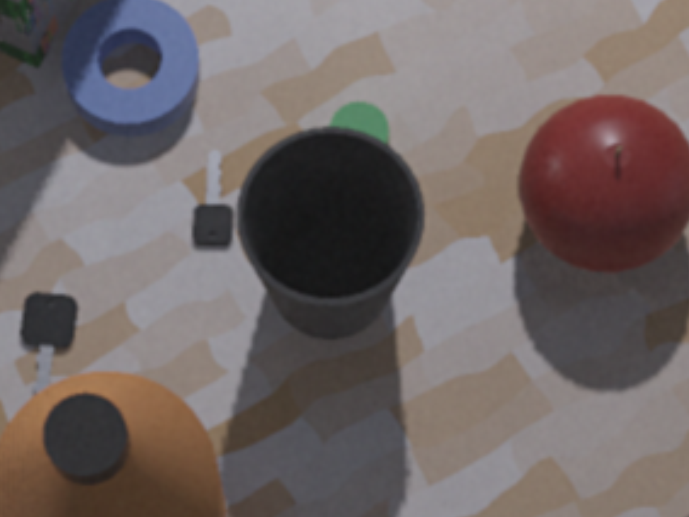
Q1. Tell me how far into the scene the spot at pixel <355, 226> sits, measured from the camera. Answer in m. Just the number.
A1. 1.22

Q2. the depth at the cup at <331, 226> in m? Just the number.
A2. 1.23

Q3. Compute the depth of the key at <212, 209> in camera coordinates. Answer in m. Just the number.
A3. 1.23

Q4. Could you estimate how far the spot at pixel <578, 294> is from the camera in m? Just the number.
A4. 1.22

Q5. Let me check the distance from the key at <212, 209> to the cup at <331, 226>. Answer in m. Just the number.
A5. 0.06

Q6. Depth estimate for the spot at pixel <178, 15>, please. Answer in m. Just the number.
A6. 1.24

